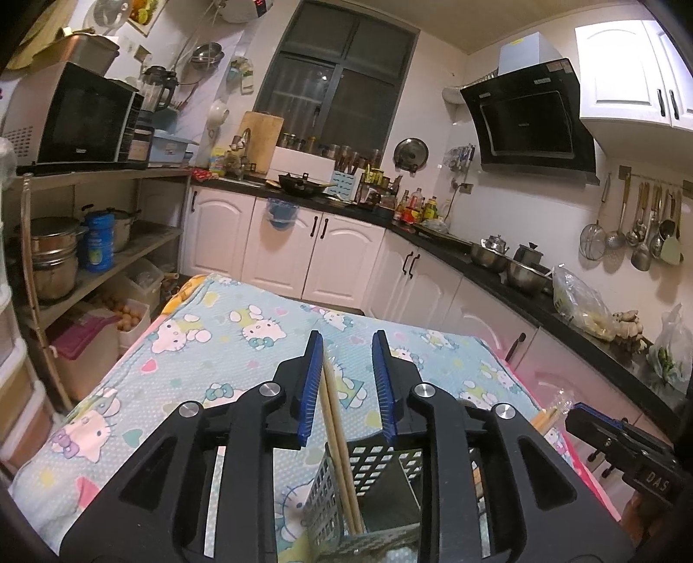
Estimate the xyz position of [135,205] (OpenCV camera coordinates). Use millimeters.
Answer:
(-1289, -435, 1224)

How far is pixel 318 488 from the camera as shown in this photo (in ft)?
0.510

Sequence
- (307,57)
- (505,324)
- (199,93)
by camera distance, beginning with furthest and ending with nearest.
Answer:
(307,57), (199,93), (505,324)

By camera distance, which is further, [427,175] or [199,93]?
[427,175]

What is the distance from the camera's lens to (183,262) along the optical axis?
4.787 feet

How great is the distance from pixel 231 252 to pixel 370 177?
1187mm

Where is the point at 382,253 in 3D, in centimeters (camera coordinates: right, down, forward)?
(23.0, -14.5, 165.7)

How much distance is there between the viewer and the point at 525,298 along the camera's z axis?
61.8cm

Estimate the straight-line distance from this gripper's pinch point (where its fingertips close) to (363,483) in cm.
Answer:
16.3

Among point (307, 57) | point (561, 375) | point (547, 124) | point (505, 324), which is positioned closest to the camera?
point (561, 375)

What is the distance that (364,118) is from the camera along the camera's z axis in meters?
1.965

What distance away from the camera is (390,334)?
0.599 m

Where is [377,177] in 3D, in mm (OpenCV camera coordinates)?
(245, -775, 1998)

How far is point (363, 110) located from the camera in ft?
6.372

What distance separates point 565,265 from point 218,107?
2.262 meters

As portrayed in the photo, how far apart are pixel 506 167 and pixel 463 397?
1.450 metres

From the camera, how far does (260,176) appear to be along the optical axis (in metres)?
1.857

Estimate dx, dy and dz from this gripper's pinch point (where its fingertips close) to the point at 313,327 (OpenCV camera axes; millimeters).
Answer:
(-66, 70, 407)

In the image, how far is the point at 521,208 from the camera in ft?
4.104

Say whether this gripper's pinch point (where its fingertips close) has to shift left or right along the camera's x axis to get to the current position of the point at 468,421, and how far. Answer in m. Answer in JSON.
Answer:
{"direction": "right", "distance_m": 0.035}

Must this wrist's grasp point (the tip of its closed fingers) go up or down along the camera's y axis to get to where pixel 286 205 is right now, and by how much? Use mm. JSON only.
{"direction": "up", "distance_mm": 436}

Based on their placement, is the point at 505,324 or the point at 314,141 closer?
the point at 505,324

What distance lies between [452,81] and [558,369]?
2.510 m

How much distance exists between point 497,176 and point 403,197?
2.629ft

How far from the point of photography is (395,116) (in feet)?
6.296

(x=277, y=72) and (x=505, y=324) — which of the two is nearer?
(x=505, y=324)

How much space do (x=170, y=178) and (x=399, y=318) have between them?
1518 mm
